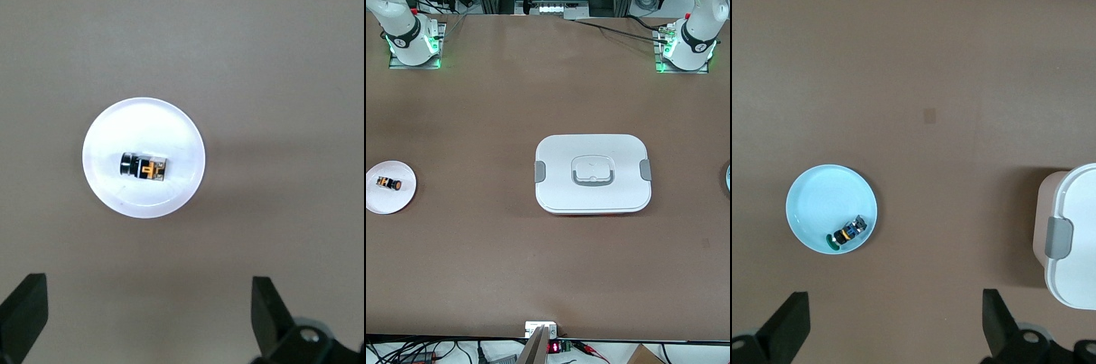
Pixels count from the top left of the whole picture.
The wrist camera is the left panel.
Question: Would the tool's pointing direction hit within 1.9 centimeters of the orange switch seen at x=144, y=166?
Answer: No

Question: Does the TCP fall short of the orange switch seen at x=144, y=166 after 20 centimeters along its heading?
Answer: Yes

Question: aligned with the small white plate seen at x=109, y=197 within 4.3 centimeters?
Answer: No

